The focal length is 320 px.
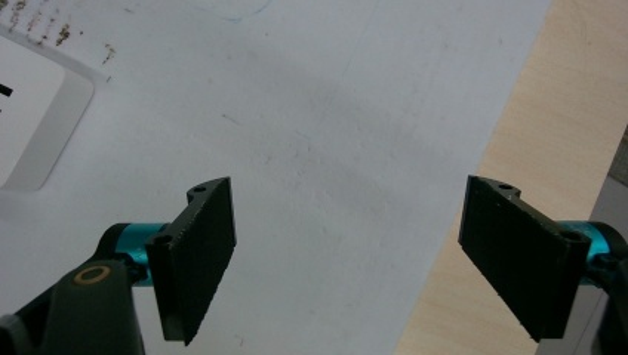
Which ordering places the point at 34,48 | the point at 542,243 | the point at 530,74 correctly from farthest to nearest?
the point at 530,74 → the point at 34,48 → the point at 542,243

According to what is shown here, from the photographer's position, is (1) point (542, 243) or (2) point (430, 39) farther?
(2) point (430, 39)

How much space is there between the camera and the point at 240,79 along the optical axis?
231 millimetres

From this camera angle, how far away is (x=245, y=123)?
230mm

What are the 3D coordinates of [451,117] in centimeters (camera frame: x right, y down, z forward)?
(10.3, -4.5, 24.1)

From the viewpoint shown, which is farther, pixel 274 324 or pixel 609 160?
pixel 609 160

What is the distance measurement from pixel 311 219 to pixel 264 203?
0.04 meters

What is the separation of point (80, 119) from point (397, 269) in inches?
9.73

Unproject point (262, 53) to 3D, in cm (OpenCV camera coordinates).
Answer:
(-3.7, -8.9, 23.3)

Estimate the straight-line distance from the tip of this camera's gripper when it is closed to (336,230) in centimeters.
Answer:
12.3

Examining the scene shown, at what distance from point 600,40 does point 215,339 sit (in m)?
0.37

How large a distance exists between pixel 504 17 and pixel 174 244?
11.34 inches

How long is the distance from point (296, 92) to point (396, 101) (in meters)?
0.07

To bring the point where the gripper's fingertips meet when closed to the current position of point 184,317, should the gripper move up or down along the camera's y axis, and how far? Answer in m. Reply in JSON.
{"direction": "down", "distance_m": 0.025}

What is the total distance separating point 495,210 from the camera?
0.299 ft

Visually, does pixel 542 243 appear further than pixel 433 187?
No

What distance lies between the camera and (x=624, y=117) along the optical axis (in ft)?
0.83

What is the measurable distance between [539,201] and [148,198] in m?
0.29

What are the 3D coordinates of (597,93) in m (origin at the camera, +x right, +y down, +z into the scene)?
(0.224, -0.066, 0.252)

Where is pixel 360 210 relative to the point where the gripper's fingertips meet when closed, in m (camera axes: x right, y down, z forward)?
(0.025, 0.018, 0.121)

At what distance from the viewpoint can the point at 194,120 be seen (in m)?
0.23

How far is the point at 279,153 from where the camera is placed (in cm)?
23.0

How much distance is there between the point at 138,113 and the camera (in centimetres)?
22.4

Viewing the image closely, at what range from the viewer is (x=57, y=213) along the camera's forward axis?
217 millimetres

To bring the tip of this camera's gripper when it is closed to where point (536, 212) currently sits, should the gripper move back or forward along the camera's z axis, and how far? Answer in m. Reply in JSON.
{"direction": "back", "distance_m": 0.033}

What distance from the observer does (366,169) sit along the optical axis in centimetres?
23.4

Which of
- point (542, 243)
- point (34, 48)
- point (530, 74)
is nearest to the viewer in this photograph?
point (542, 243)
